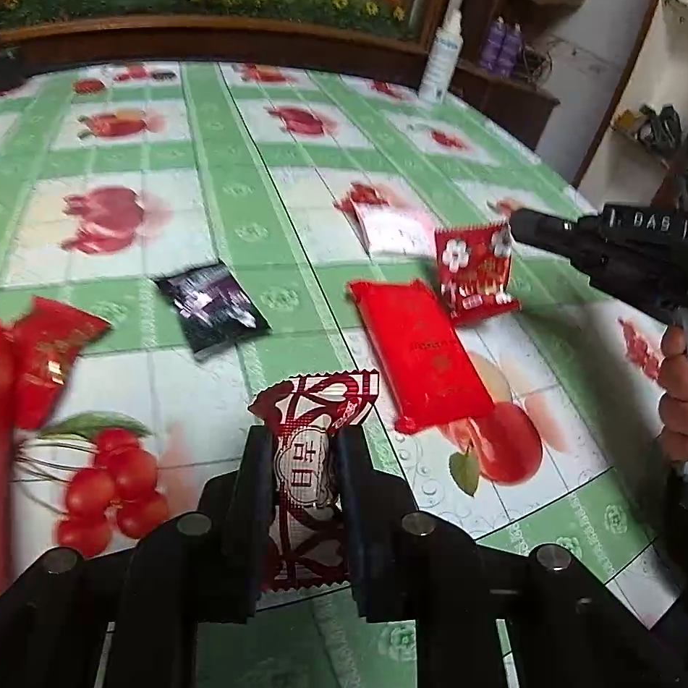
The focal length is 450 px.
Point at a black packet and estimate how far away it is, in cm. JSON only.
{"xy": [210, 309], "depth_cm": 23.1}
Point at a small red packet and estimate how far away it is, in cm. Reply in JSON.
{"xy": [51, 356], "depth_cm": 18.6}
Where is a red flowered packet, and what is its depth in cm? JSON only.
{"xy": [471, 269], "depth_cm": 27.0}
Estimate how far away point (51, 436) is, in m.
0.174
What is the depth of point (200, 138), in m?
0.401
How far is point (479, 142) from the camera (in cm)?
57.2
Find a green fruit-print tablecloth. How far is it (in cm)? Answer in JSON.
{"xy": [218, 153], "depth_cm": 38.4}
